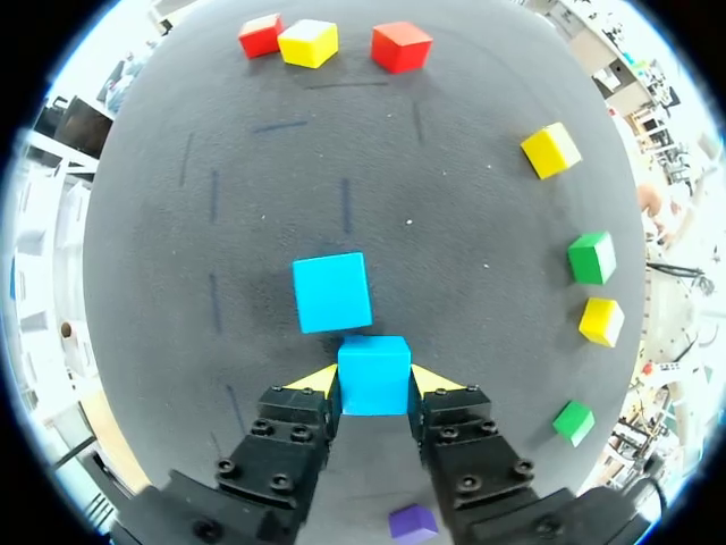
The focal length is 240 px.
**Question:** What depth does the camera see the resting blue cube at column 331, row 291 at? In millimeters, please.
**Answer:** 95

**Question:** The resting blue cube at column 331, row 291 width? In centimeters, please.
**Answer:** 3.1

